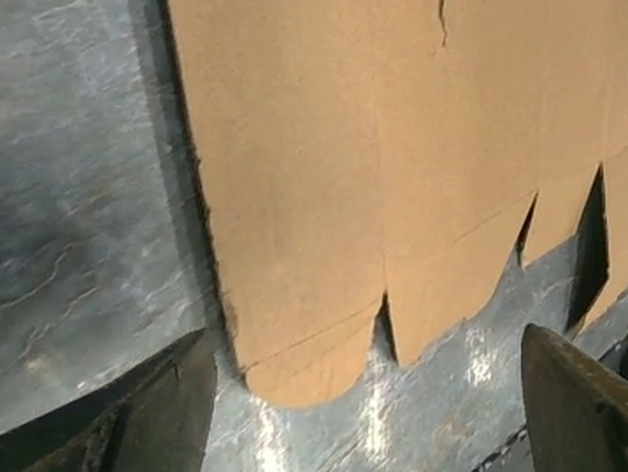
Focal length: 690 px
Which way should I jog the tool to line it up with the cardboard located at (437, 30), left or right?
Right.
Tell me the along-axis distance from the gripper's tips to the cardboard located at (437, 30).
About 0.102m.
